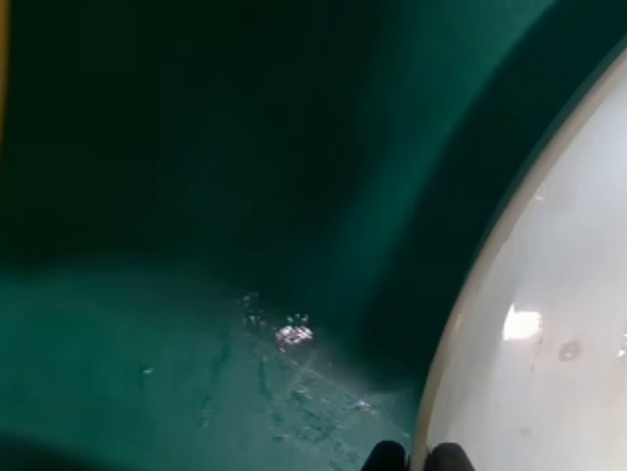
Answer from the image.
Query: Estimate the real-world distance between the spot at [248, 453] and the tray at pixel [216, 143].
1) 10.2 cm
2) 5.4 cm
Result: 2) 5.4 cm
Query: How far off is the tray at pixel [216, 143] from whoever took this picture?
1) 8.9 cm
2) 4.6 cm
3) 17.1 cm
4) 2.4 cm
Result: 1) 8.9 cm
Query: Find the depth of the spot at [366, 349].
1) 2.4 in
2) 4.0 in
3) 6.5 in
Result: 2) 4.0 in
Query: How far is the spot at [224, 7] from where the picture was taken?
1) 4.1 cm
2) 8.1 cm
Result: 2) 8.1 cm
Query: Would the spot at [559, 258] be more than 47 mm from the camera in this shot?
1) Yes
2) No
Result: 1) Yes
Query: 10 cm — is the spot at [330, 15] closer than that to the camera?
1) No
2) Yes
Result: 2) Yes
